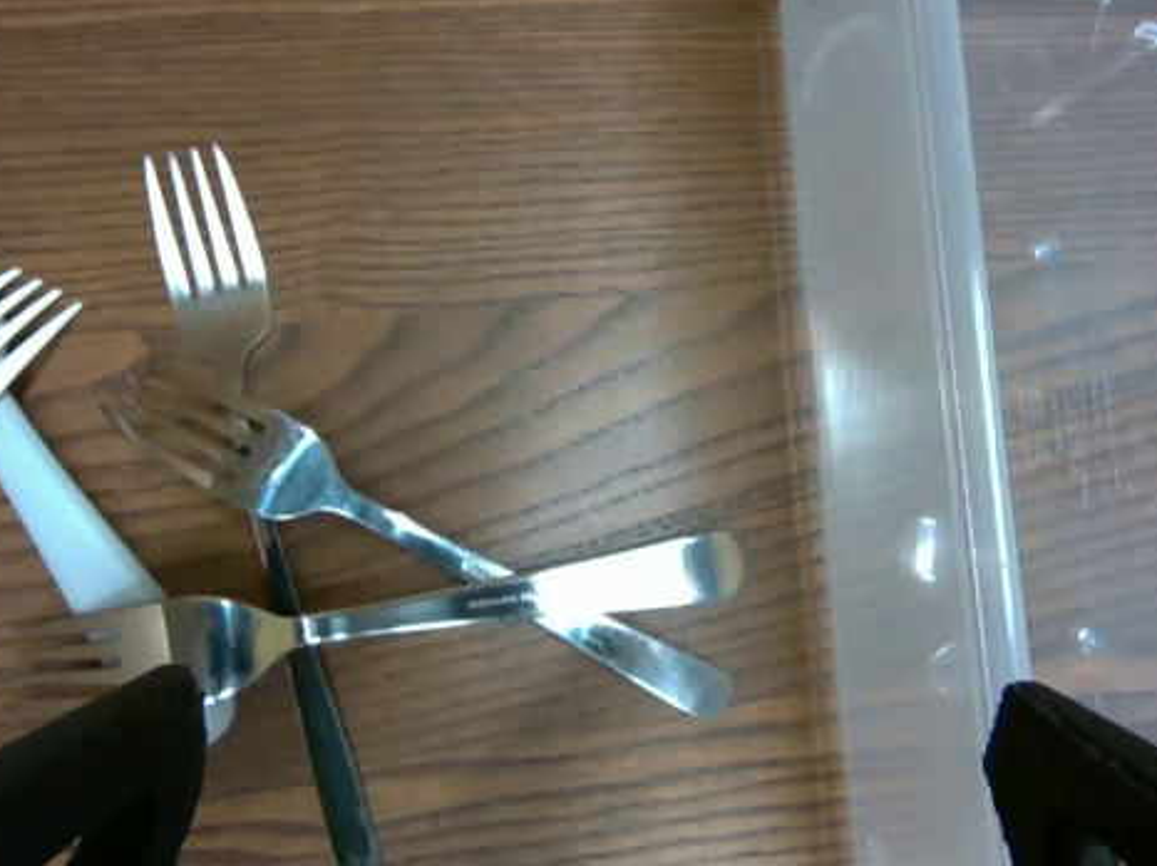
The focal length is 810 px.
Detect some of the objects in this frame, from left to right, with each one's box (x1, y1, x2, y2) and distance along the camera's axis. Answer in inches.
silver metal fork: [30, 541, 745, 700], 7.5 in
silver metal fork: [104, 380, 730, 717], 7.8 in
silver metal fork: [144, 144, 382, 866], 8.5 in

